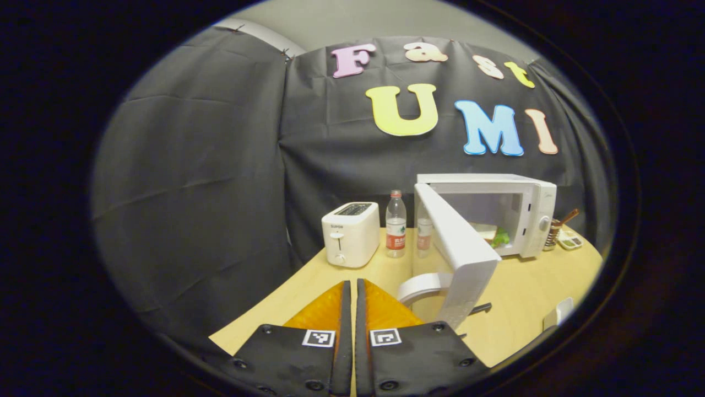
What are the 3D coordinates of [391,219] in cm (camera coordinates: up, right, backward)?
(-6.5, 12.7, -54.9)

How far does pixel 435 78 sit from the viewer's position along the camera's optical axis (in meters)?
0.625

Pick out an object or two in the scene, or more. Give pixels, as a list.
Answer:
- food [494,234]
- microwave [537,212]

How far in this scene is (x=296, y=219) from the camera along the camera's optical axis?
38.44 inches

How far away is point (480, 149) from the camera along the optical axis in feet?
2.084

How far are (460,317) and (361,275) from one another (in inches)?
15.71

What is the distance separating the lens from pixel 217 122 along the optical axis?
1.677 ft

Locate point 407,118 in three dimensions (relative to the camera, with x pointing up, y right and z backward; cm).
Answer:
(44.1, 26.1, -71.3)

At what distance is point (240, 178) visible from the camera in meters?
0.650

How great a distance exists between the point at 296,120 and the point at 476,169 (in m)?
0.961

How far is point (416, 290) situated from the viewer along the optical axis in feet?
0.417

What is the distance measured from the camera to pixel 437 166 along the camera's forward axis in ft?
2.366

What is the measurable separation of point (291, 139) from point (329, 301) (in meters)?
0.928

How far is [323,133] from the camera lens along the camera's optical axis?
0.815 metres

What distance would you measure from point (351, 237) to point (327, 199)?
1.509 feet

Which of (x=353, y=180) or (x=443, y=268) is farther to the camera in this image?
(x=353, y=180)

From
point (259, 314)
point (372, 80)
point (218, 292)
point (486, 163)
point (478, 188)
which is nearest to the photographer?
point (259, 314)

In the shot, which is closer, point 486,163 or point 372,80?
point 486,163
